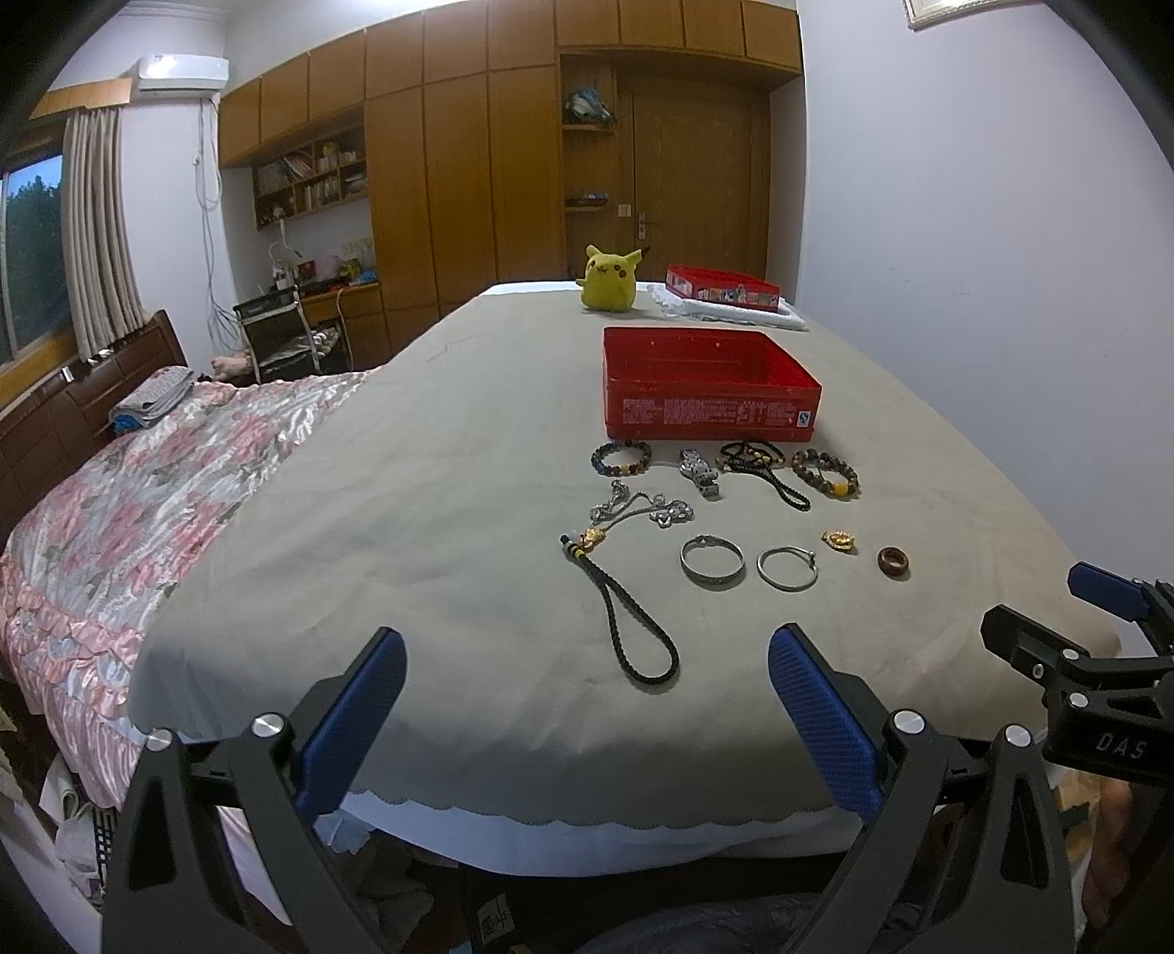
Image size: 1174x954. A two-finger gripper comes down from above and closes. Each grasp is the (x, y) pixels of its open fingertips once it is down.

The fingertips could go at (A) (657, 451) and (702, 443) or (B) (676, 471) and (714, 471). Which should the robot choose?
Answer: B

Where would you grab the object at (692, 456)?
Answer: [[671, 477], [721, 470]]

